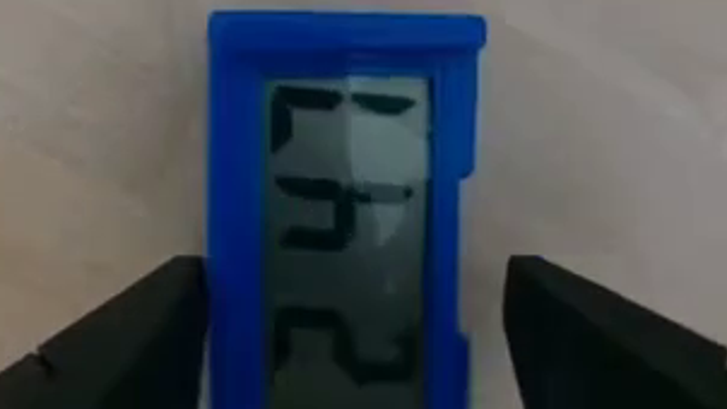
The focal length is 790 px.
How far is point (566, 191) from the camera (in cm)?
12.2
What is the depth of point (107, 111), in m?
0.116
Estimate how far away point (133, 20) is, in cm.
11.5
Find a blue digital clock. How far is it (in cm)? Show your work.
Location: (340, 87)
Edge pixels: (211, 257), (457, 261)
Size in pixels = sqrt((457 - 211)^2 + (261 - 257)^2) = 246 px
Real size ≈ 3.2 cm
Depth = focal length * real size / size in pixels = 790 * 3.2 / 246 = 10.3 cm
